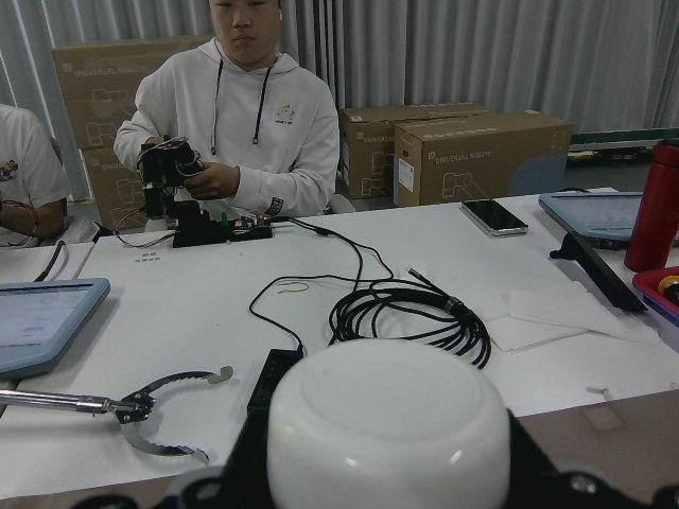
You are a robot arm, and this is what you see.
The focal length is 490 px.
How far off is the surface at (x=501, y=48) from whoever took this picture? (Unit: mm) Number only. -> 3232
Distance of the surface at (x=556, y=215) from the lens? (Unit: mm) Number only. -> 1016
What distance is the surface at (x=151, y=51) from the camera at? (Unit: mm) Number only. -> 2439
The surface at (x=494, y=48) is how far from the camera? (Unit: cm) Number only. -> 322.4
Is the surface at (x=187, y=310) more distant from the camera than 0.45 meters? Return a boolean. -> true
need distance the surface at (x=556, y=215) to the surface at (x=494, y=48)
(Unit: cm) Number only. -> 260.8
